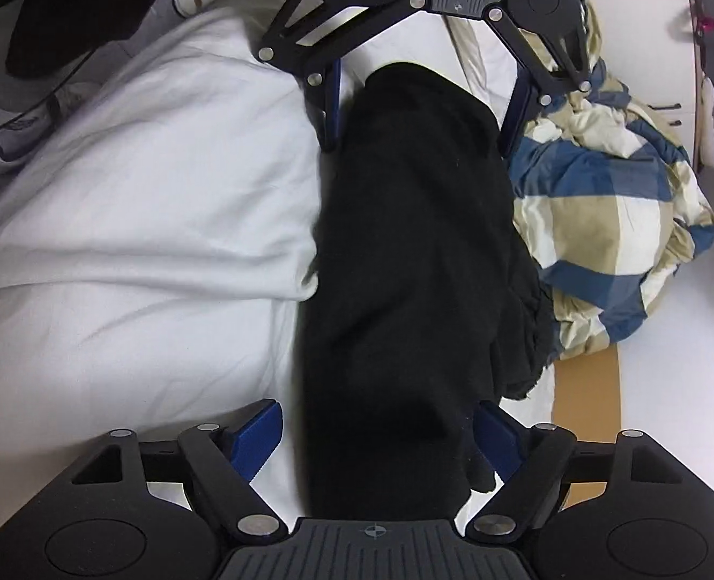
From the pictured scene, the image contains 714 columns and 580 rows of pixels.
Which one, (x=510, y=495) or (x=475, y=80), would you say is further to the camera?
(x=475, y=80)

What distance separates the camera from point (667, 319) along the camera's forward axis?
1.066m

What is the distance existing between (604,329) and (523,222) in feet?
1.632

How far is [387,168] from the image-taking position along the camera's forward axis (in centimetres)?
18.8

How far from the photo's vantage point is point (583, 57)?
160 mm

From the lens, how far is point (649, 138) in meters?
0.824

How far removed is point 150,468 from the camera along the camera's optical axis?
0.080 metres

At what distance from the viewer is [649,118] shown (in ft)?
2.678

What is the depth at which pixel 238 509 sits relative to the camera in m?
0.061

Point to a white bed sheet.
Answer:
(131,205)

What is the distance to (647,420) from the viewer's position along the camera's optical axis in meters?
0.943

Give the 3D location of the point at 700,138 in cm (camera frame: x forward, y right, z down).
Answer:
(100.3, 124.3, -59.7)

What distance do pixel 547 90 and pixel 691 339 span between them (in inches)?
51.30

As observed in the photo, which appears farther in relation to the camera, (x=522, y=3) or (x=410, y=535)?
(x=522, y=3)

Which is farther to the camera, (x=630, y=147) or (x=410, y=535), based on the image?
(x=630, y=147)

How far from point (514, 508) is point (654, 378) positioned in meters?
1.320

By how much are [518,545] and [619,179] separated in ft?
3.259

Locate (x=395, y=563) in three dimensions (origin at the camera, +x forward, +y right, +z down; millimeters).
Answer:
(48, 5, 38)
